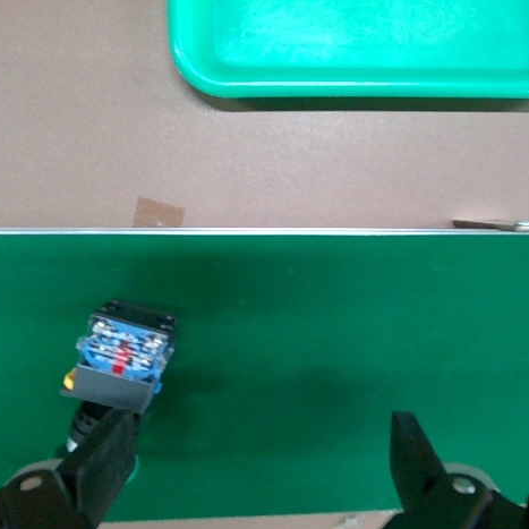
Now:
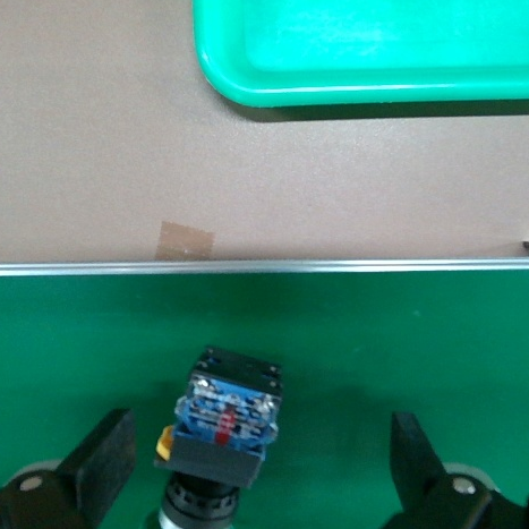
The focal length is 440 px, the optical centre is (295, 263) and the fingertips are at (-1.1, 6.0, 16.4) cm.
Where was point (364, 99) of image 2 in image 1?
[316, 93]
